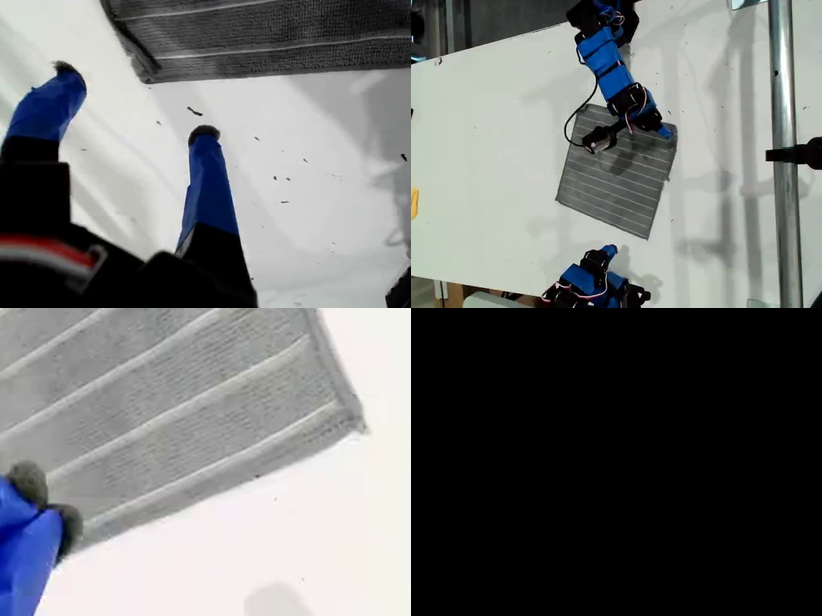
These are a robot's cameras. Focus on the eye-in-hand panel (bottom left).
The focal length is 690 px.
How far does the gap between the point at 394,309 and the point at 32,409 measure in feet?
0.41

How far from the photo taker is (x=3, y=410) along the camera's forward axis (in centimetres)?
25.4

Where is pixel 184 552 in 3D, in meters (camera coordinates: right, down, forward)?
(-0.007, 0.030, 0.233)

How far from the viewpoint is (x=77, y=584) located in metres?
0.25

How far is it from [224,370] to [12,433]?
0.281 ft

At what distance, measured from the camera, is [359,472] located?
21.2 cm

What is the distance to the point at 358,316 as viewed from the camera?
20.8 cm

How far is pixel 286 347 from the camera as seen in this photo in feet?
0.70

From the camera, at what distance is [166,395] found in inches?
8.97

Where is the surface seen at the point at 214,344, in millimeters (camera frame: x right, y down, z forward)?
(3, -37, 220)

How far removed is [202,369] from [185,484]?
38 millimetres

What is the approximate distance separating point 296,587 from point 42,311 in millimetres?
129

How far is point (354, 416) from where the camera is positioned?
0.689 feet

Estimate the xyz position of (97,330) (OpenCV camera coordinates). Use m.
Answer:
(-0.037, -0.045, 0.236)

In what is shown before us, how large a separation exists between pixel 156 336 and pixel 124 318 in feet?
0.05

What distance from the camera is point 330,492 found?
0.21 m

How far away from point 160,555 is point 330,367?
0.08 meters

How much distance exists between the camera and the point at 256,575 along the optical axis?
22.4 centimetres
